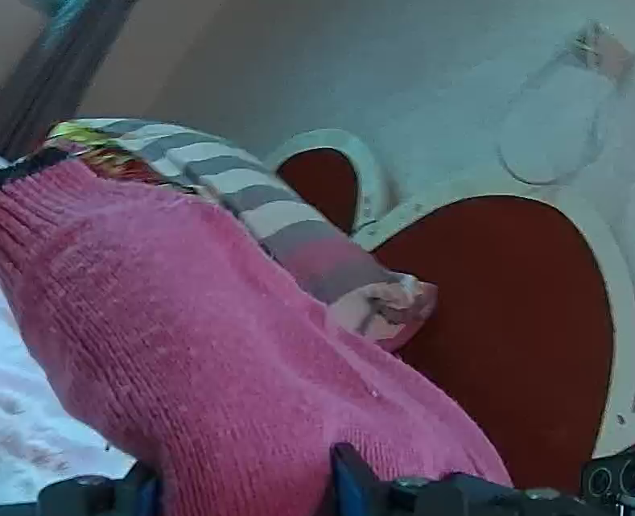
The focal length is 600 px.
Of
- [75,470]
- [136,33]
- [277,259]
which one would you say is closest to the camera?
[75,470]

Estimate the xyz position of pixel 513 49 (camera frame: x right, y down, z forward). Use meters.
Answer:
(0.486, -0.513, 1.345)

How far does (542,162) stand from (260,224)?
64.4cm

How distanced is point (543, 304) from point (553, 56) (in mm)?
614

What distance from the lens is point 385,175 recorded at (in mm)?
1415

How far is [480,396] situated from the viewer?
3.571ft

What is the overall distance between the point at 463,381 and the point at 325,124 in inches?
31.12

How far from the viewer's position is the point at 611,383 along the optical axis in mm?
970

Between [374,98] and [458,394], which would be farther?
[374,98]

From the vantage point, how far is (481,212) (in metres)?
1.206

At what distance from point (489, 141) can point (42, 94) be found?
121.9 cm

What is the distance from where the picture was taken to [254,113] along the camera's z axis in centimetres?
172.3

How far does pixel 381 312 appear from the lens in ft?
3.616

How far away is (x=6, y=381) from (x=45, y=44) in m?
1.392

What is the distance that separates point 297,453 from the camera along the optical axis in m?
0.119

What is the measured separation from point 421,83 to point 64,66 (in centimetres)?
100.4

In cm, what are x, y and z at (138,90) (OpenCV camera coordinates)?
(-58.6, -56.8, 187.5)

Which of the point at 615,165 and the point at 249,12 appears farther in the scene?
the point at 249,12

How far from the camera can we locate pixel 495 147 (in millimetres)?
1296

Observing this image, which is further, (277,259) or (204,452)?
(277,259)

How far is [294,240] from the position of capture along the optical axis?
97.3 cm

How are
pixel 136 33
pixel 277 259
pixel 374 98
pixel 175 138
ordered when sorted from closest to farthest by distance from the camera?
pixel 277 259 < pixel 175 138 < pixel 374 98 < pixel 136 33

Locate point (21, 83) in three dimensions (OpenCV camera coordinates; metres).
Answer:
(-0.847, -0.530, 1.538)
